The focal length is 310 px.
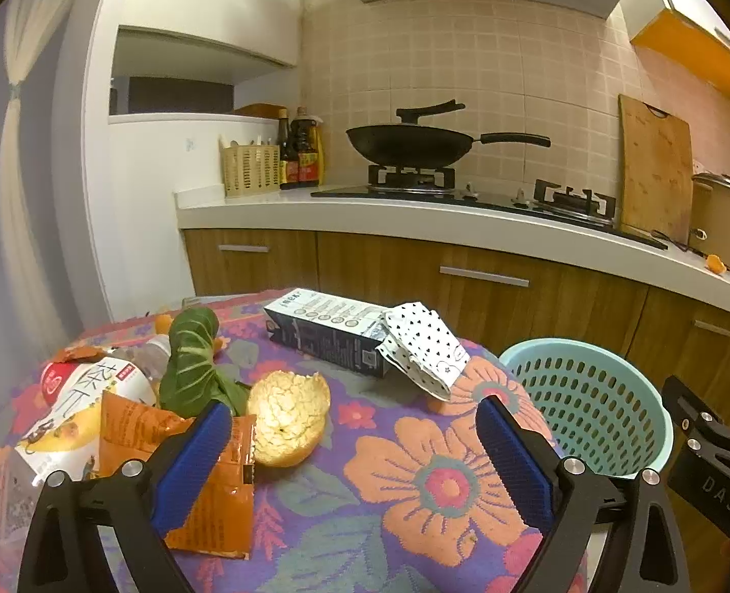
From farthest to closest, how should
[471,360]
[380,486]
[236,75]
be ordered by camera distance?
[236,75]
[471,360]
[380,486]

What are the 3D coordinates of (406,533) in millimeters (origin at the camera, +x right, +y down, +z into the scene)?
(24, 127, 133)

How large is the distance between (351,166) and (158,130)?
68.7 centimetres

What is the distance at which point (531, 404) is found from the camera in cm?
22.7

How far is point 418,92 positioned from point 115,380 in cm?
110.4

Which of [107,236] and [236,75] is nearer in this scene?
[107,236]

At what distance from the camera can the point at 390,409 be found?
0.226 meters

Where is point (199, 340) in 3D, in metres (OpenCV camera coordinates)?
(-0.102, 0.026, 0.173)

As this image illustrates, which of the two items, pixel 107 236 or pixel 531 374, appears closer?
pixel 531 374

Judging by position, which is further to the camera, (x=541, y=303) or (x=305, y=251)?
(x=305, y=251)

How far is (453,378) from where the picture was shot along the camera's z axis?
0.826 feet

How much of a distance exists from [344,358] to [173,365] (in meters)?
0.147

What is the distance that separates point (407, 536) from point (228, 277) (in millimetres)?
679

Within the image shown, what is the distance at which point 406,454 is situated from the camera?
18.7 cm

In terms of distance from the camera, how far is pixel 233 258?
66.0cm

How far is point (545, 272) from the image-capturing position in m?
0.431

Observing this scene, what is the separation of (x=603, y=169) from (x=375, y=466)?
109.2 cm

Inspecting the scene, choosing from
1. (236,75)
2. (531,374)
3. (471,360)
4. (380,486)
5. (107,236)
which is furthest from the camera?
(236,75)

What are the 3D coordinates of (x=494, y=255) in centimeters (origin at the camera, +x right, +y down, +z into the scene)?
(20.1, -6.5, 45.5)

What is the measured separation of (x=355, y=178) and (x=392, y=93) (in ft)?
1.129

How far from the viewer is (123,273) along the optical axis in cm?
54.3

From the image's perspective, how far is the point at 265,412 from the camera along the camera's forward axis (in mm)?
182

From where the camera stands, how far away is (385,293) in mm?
557
